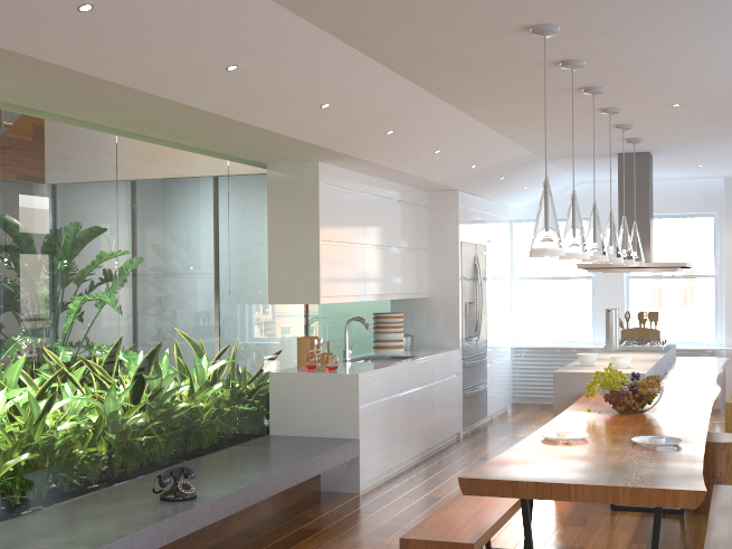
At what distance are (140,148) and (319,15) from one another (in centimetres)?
187

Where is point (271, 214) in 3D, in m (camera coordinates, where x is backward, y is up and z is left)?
(-6.96, 0.42, 0.66)

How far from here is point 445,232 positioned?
29.9 feet

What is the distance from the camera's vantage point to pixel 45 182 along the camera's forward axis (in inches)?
191

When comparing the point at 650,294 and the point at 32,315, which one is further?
the point at 650,294

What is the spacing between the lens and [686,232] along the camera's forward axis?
1093 cm

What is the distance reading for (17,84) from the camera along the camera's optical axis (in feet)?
13.8

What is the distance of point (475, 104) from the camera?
6.12 metres

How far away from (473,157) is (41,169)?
387 centimetres

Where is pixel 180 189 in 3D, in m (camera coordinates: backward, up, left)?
(-5.95, 0.50, 1.10)

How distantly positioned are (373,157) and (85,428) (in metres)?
2.75

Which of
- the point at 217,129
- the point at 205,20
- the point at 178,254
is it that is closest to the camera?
the point at 205,20

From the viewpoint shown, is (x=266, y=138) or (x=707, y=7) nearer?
(x=707, y=7)

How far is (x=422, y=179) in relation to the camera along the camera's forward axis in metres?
8.10

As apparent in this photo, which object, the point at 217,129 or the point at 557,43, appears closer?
the point at 557,43

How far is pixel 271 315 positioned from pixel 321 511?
4.90ft

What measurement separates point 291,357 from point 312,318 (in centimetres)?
47

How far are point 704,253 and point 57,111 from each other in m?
7.99

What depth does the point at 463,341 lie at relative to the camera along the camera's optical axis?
30.0 feet

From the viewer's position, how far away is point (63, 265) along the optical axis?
4951 millimetres

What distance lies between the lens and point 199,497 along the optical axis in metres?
4.98

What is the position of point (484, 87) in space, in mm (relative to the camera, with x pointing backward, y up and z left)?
(-5589, 1055, -671)

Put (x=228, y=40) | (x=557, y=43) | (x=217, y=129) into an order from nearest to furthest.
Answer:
(x=228, y=40) → (x=557, y=43) → (x=217, y=129)
